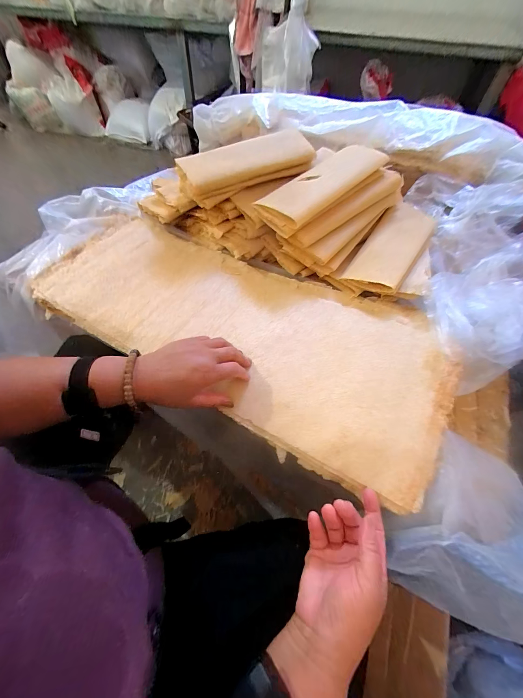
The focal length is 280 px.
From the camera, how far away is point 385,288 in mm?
477

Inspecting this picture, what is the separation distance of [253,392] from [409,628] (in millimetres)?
492

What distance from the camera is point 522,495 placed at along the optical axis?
0.966ft

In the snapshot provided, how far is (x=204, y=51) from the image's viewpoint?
1.759 metres

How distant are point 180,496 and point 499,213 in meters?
1.046

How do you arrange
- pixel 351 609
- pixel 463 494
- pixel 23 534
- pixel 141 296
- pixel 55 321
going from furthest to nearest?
pixel 55 321 → pixel 141 296 → pixel 463 494 → pixel 351 609 → pixel 23 534

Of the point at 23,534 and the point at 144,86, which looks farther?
the point at 144,86

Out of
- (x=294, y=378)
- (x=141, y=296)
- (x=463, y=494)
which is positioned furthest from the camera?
(x=141, y=296)

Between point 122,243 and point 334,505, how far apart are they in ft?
2.027

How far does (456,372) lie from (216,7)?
216.2cm

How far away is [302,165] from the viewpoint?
574mm

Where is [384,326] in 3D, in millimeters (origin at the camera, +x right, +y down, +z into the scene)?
(209, -39, 468)

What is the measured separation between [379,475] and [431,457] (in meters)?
0.067

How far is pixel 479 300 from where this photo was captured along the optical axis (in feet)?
1.191

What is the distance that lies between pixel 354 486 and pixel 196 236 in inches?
22.69

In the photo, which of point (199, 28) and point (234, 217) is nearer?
point (234, 217)

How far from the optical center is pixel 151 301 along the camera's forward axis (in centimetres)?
50.5

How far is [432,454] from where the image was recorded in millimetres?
338

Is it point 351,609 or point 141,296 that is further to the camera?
point 141,296

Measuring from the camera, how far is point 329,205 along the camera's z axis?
0.518m

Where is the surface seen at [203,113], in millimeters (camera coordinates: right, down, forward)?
(-177, -718, 843)

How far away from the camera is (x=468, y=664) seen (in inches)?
17.31

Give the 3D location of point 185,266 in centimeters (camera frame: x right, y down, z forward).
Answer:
(-15.7, -17.0, 56.8)
